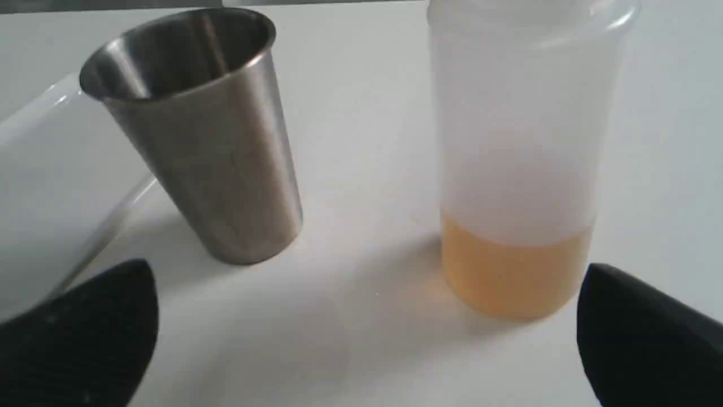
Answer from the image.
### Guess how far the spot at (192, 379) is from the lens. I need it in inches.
It's about 9.2 in away.

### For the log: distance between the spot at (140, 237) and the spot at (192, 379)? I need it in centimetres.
approx 11.0 cm

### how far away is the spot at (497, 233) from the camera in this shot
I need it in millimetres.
194 mm from the camera.

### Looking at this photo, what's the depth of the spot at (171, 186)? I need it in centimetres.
23.0 cm from the camera.

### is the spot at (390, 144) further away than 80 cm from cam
No.

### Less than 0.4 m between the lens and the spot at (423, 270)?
Yes.

